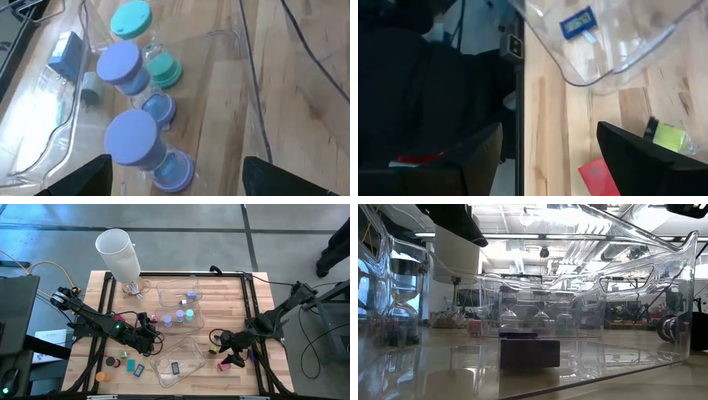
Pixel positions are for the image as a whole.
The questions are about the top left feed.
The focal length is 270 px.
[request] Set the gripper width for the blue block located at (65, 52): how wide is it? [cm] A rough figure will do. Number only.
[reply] 4
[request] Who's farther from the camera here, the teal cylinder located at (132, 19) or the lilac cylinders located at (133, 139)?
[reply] teal cylinder
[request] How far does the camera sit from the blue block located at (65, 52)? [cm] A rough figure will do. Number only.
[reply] 38
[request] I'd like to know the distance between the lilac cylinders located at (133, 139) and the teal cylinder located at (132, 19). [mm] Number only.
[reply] 130
